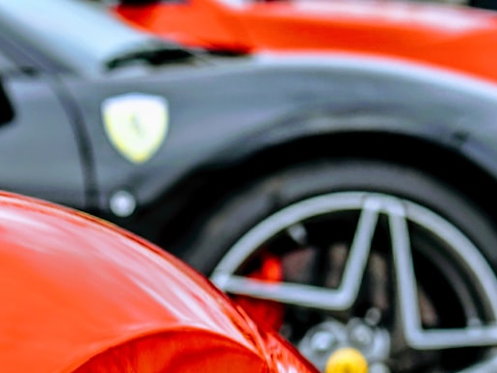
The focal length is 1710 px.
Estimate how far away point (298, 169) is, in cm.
289.6
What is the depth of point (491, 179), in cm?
290.2
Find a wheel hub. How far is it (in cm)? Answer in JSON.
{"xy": [351, 355], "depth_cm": 292.4}
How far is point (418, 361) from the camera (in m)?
2.998
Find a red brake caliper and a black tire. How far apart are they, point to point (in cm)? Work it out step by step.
Red brake caliper: at (262, 305), depth ≈ 292.4 cm
Black tire: at (439, 256), depth ≈ 294.0 cm
Offset across the image ≈ 31.7 cm
Depth offset = 294.0 - 292.4 = 1.6 cm
Straight-line distance = √(offset across the image² + depth offset²) = √(31.7² + 1.6²) = 31.7 cm
